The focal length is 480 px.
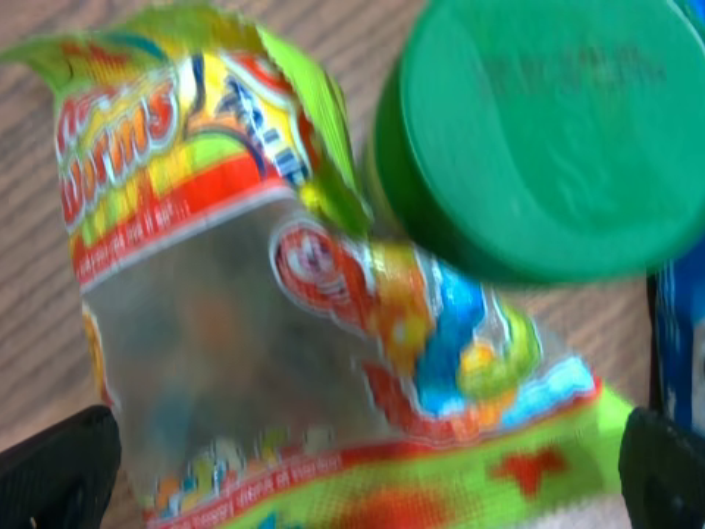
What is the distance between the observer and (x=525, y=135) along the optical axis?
3.25 inches

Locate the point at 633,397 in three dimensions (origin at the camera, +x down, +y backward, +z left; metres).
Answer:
(0.048, -0.168, -0.101)

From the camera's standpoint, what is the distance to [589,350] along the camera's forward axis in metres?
0.168

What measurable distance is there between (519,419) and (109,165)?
0.109 metres

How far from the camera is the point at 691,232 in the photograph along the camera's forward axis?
0.278 ft

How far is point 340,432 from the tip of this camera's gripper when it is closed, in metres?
0.023

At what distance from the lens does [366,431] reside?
114 mm

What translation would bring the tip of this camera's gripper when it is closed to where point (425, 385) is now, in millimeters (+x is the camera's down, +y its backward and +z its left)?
(-8, -8, -15)

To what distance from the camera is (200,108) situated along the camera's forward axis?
94 mm

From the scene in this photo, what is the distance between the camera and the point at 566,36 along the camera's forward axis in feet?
0.281

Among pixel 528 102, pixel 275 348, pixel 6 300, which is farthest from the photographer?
pixel 6 300

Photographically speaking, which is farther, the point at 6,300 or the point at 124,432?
the point at 6,300

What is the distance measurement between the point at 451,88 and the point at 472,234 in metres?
0.025

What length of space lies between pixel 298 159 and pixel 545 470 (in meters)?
0.092

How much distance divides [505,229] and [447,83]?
0.027m

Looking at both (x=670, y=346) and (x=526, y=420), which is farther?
(x=670, y=346)

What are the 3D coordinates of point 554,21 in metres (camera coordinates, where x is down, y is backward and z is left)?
(-0.044, -0.086, -0.037)

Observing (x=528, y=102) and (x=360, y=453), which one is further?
(x=360, y=453)

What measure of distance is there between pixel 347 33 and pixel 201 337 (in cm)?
12.0

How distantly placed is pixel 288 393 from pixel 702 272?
0.140m

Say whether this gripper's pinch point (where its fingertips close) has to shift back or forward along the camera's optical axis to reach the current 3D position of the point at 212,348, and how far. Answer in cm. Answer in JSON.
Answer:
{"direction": "forward", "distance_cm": 1.8}

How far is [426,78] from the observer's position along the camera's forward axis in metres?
0.081

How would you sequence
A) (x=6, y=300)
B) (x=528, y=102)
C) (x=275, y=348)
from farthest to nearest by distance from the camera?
(x=6, y=300) → (x=275, y=348) → (x=528, y=102)

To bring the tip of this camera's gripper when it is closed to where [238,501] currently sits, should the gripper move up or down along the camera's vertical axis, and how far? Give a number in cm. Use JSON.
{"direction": "down", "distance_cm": 3.0}

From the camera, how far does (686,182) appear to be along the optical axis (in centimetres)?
8.5

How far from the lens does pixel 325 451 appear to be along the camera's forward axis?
121mm

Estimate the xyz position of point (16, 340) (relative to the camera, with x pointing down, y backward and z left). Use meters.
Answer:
(0.023, -0.148, 0.104)
